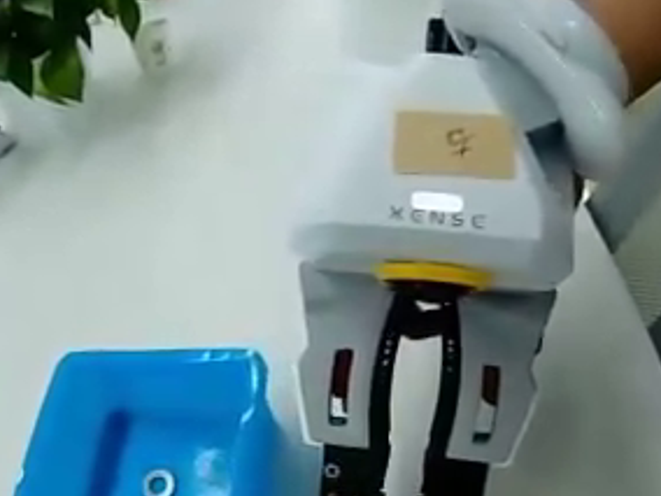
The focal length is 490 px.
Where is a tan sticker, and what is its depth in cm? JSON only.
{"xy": [471, 145], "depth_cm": 9.6}
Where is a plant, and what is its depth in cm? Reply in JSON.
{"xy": [22, 5], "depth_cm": 34.8}
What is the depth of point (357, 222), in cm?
9.7
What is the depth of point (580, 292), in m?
0.314
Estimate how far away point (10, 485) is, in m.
0.224
